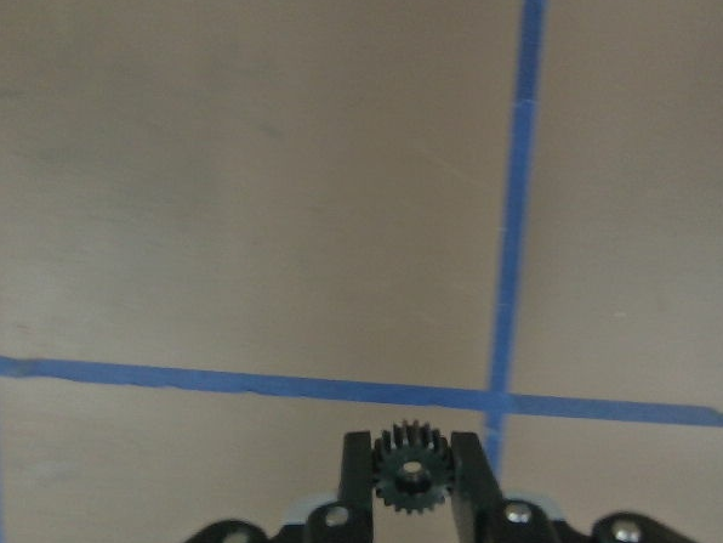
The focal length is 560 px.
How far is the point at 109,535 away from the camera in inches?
11.23

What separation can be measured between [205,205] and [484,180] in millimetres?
127

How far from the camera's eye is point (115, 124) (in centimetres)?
24.8

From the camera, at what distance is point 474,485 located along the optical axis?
0.122 m

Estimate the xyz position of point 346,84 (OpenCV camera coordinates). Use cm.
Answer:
(-0.7, -8.2, 24.7)

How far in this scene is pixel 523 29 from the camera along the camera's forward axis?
243 millimetres

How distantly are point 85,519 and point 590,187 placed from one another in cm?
29.3

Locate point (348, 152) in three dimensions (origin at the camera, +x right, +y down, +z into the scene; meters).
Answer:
(-0.006, -0.053, 0.252)

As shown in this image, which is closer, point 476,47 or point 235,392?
point 476,47

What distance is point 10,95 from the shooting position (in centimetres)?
24.5

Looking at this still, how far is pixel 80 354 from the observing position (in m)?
0.267

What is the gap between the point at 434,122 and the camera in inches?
9.85

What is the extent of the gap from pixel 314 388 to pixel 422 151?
0.402 feet

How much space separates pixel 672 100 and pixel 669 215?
0.052 m

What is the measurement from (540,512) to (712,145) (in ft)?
0.718

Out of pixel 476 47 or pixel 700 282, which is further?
pixel 700 282

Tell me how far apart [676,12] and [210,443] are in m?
0.291

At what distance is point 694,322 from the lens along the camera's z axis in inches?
10.62

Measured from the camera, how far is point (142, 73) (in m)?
0.244

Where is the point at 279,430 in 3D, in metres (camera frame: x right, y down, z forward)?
(-0.040, 0.077, 0.276)
